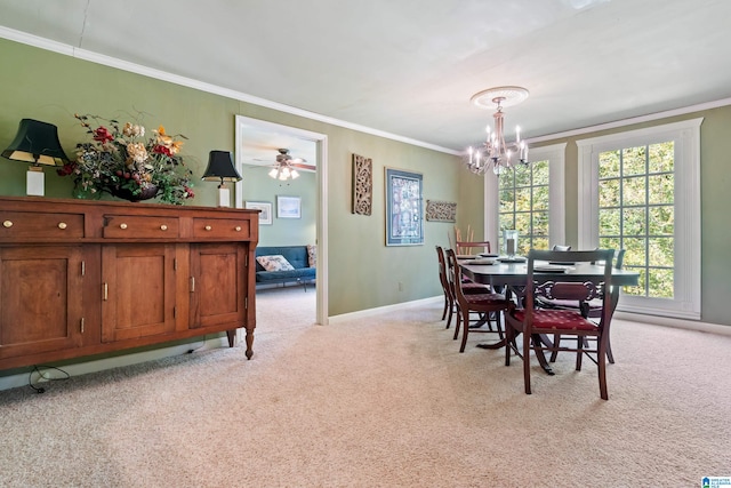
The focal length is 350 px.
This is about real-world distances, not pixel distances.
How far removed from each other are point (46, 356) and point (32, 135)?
4.41ft

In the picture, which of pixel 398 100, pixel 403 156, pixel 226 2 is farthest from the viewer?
pixel 403 156

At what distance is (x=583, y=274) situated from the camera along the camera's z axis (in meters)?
2.33

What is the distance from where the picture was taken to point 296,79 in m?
3.14

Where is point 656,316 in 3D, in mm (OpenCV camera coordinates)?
(3408, 844, 4145)

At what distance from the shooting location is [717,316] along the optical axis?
3.78 m

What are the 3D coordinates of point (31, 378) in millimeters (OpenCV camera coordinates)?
(-2285, 922, 2418)

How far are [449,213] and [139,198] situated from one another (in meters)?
4.37

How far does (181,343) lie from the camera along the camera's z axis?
121 inches

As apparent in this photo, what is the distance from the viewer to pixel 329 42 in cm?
254

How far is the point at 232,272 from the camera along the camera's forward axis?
9.48 ft

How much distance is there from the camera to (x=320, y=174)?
416 cm

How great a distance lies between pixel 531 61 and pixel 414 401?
8.85ft

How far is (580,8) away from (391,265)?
3.35 m

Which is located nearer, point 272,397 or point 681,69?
point 272,397

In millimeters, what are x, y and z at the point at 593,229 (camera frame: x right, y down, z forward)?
(2968, -193, 4605)

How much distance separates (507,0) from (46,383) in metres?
3.88

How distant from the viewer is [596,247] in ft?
15.0

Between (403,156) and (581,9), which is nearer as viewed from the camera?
(581,9)

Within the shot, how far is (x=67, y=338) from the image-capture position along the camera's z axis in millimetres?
2207

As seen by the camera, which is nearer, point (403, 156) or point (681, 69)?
point (681, 69)

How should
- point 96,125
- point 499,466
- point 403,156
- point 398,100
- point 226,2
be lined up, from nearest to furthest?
point 499,466, point 226,2, point 96,125, point 398,100, point 403,156

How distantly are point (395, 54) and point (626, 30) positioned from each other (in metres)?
1.56
